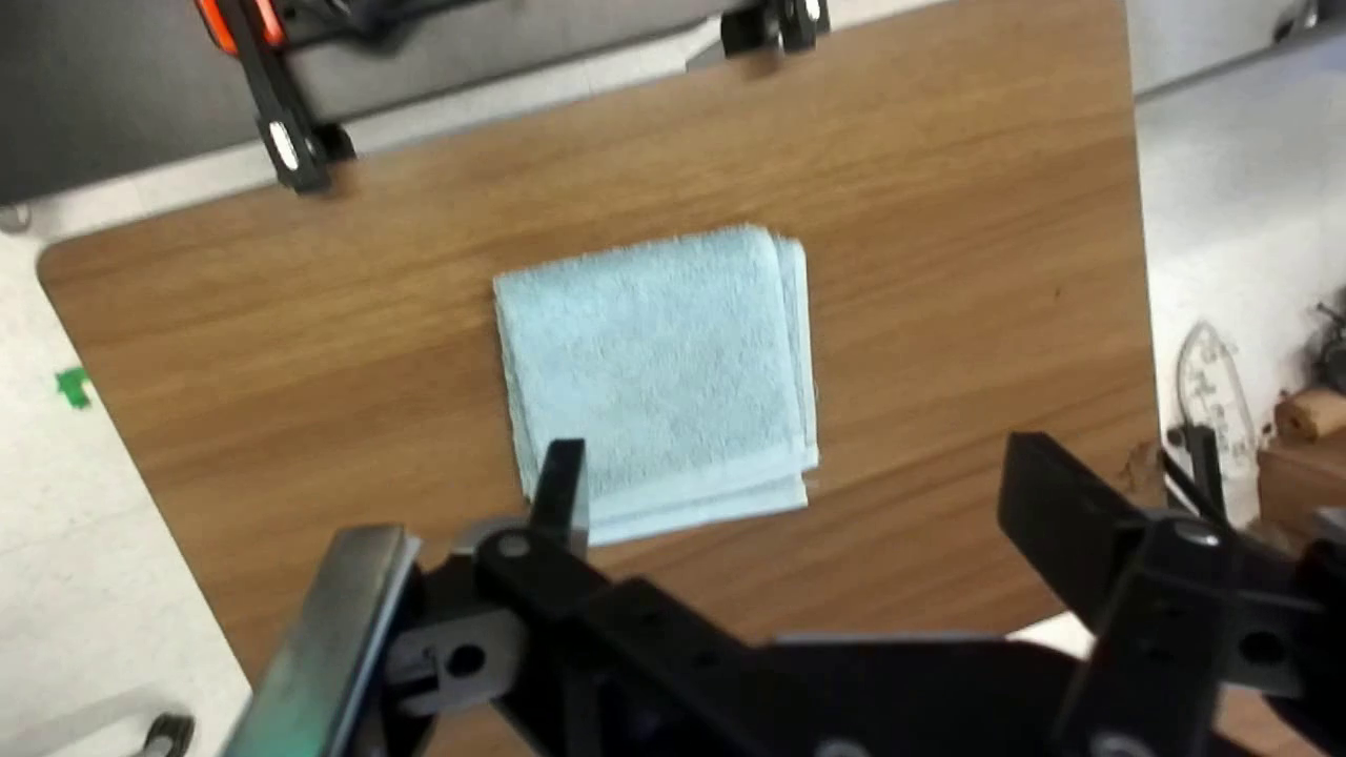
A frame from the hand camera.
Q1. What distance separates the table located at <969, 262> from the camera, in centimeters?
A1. 49cm

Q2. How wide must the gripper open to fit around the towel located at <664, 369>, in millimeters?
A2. 187mm

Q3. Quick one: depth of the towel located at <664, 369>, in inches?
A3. 18in

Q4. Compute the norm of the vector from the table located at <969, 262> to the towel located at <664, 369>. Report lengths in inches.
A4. 8in

